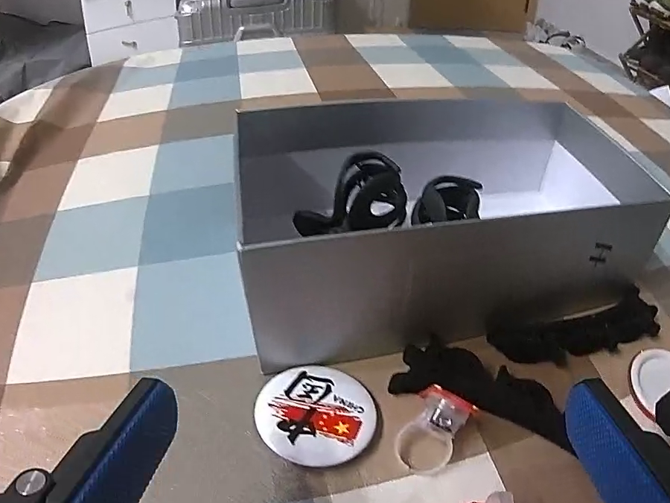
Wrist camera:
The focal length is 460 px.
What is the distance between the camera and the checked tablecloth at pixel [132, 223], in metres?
About 0.232 metres.
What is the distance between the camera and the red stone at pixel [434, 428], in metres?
About 0.143 metres.
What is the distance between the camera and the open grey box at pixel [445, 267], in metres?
About 0.154 metres.
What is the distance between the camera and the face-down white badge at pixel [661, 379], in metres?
About 0.173 metres.
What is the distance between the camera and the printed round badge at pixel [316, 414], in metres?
About 0.152 metres.
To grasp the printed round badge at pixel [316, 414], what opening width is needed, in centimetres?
About 4.5 centimetres.
